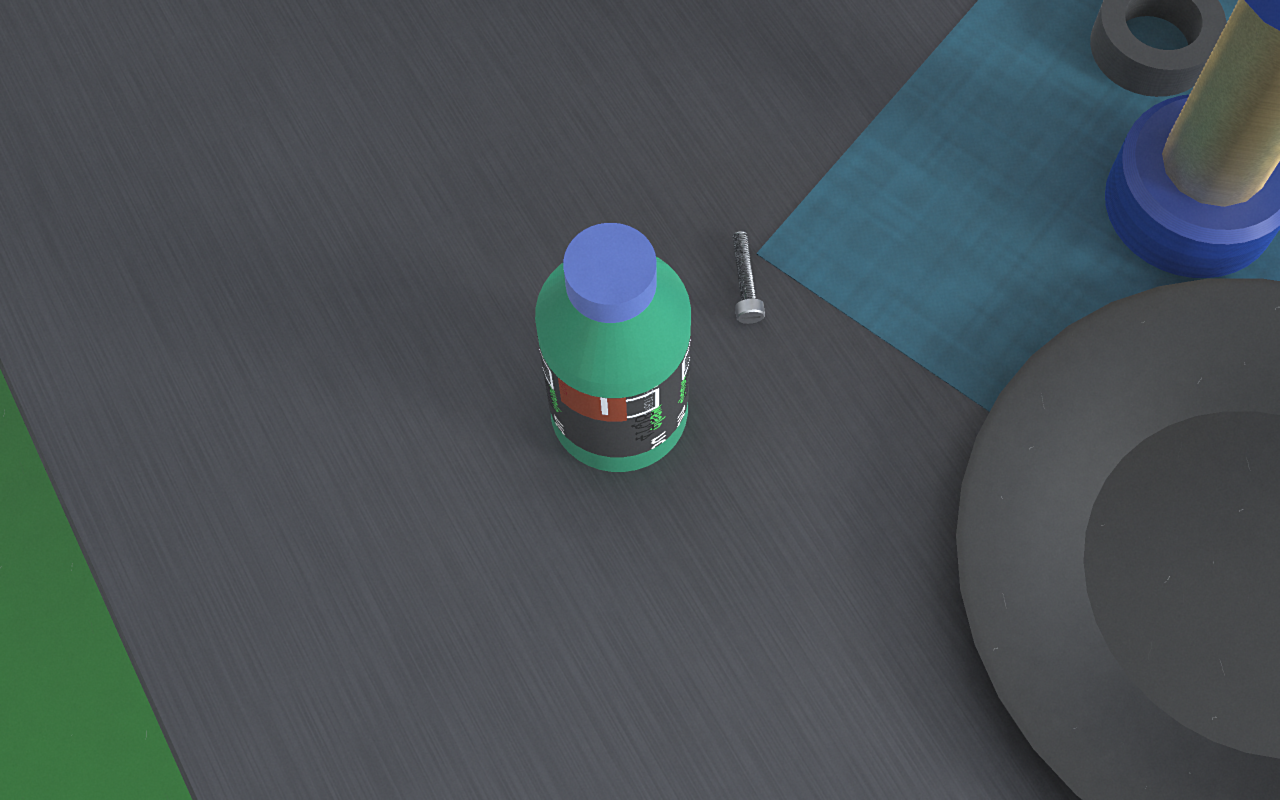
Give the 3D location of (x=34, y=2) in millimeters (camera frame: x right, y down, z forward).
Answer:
(-267, -175, 700)

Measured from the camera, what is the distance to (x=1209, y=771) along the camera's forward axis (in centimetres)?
54.7

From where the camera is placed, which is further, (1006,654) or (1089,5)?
(1089,5)

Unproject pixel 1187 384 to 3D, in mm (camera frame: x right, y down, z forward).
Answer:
(209, -6, 607)

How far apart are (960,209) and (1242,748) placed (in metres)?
0.235

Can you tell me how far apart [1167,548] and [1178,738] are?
0.071 meters

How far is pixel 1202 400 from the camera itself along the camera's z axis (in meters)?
0.607

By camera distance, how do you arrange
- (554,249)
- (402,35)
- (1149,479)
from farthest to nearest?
1. (402,35)
2. (554,249)
3. (1149,479)

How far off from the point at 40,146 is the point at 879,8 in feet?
1.191

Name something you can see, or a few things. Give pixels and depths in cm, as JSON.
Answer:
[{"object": "bolt", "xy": [748, 302], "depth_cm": 62.1}]

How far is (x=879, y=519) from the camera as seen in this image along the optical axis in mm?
596

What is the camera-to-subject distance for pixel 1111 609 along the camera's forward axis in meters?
0.576

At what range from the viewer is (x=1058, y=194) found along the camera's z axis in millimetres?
652

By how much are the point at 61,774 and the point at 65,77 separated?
2.508ft

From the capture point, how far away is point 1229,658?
22.35 inches

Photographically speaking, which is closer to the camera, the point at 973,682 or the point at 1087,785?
the point at 1087,785

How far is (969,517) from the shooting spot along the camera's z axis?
0.574 meters

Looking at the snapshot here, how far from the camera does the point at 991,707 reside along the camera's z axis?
0.567m
